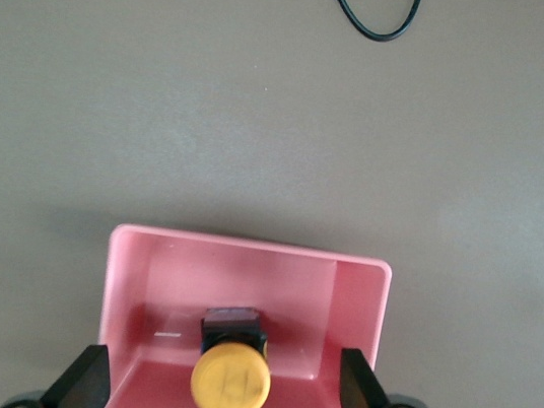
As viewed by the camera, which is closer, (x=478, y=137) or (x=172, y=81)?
(x=172, y=81)

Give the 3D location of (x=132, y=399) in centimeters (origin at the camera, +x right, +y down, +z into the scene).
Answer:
(-8.1, 11.4, 22.1)

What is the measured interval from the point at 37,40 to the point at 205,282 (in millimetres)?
192

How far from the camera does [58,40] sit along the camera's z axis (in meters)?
0.249

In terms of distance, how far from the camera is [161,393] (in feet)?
0.760

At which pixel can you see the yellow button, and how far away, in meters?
(229, 380), 0.188 meters

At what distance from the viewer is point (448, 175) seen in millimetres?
281

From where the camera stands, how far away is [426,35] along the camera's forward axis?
0.275m

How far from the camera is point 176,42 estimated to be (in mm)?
257

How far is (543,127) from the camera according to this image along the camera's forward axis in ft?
0.942

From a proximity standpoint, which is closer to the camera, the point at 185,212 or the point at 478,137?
the point at 185,212

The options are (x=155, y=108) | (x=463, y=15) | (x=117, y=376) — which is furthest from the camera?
(x=463, y=15)

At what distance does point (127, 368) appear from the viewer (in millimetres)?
239

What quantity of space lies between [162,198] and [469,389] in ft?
0.856

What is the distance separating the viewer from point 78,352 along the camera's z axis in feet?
0.843

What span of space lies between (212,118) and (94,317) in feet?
0.511

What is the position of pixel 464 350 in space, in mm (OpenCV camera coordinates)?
(140, 107, 288)

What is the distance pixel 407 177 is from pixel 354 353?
169 mm

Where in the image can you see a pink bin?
(231,249)
